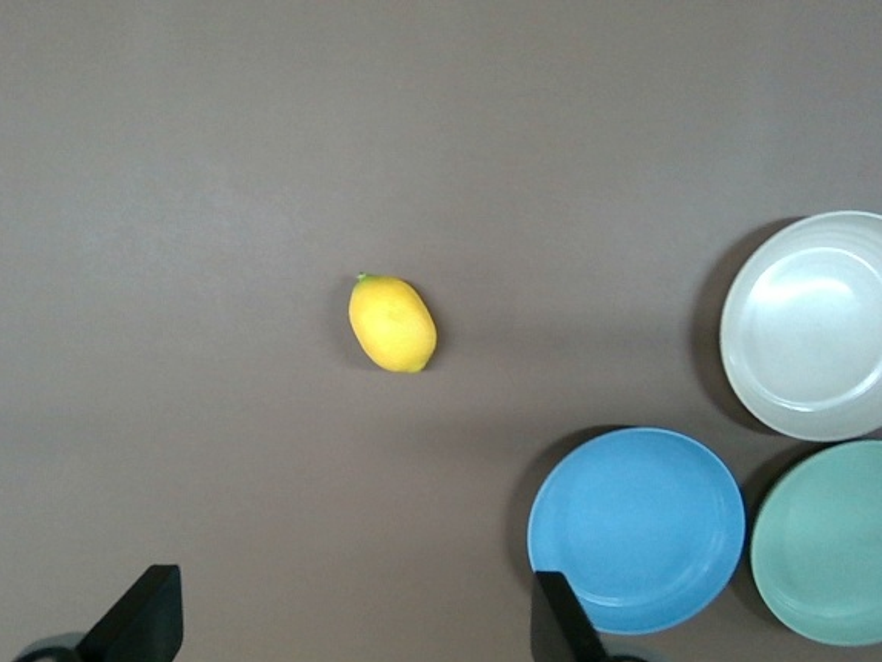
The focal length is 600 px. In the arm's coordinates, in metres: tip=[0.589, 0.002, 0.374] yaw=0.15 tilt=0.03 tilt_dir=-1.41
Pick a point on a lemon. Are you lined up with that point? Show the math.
Lemon: at (392, 321)
Spot straight below the gripper: (384, 394)
Error right in the picture: about 0.009 m
Error up in the picture: about 0.067 m
Picture right, in the arm's axes = (cos(yaw), sin(yaw)) = (cos(0.15), sin(0.15)) = (0.989, 0.149)
Picture up, in the arm's axes = (-sin(yaw), cos(yaw)) = (-0.149, 0.989)
Move = error right * picture right + error up * picture up = 0.009 * (0.989, 0.149) + 0.067 * (-0.149, 0.989) = (-0.001, 0.068) m
Goal = tip + move = (0.589, 0.002) + (-0.001, 0.068) = (0.588, 0.070) m
Distance to move = sqrt((-0.001)^2 + 0.068^2) = 0.068 m
Lined up (within 0.02 m)? 0.068 >= 0.02, so no
